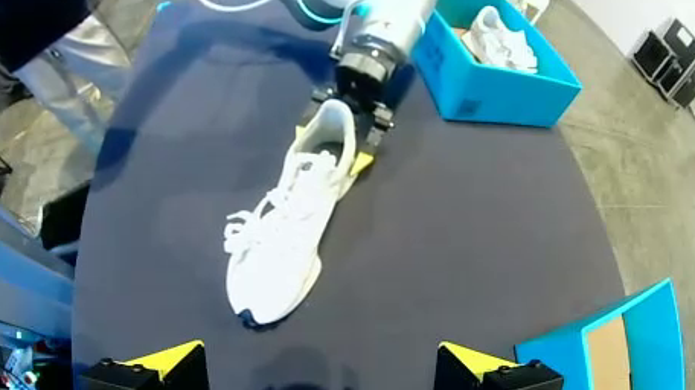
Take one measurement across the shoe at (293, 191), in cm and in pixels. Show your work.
Actual span ≈ 29.3 cm
Edge pixels: (246, 324), (325, 103)
Span in pixels = √((325 − 246)² + (324 − 103)²) = 235 px
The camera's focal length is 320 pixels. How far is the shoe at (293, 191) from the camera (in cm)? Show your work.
Depth = focal length × actual span / span in pixels = 320 × 29.3 / 235 = 39.9 cm
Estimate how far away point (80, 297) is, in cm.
37.5
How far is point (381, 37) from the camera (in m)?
0.40
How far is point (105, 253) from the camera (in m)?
0.41
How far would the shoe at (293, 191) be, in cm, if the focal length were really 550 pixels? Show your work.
Depth = focal length × actual span / span in pixels = 550 × 29.3 / 235 = 68.6 cm
